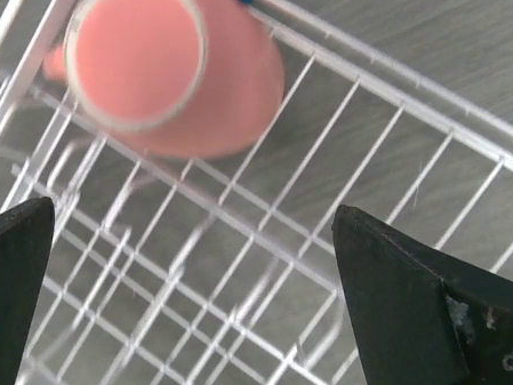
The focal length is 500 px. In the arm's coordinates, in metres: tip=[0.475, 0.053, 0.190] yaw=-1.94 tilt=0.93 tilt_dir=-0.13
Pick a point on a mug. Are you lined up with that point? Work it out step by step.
Mug: pixel (167, 62)
Going straight down, the gripper lands at: (276, 189)
Gap right in the image ≈ -0.015 m
Gap up in the image ≈ 0.051 m
Image right, in the arm's axes = (cos(yaw), sin(yaw)) = (cos(-1.94), sin(-1.94)) = (-0.361, -0.933)
Image up, in the arm's axes = (-sin(yaw), cos(yaw)) = (0.933, -0.361)
Move = gap right × image right + gap up × image up = -0.015 × (-0.361, -0.933) + 0.051 × (0.933, -0.361) = (0.053, -0.004) m
Target = tip + move = (0.475, 0.053) + (0.053, -0.004) = (0.528, 0.049) m
Length of the move = √(0.053² + (-0.004)²) = 0.053 m
Lined up (within 0.02 m)? 0.053 ≥ 0.02, so no
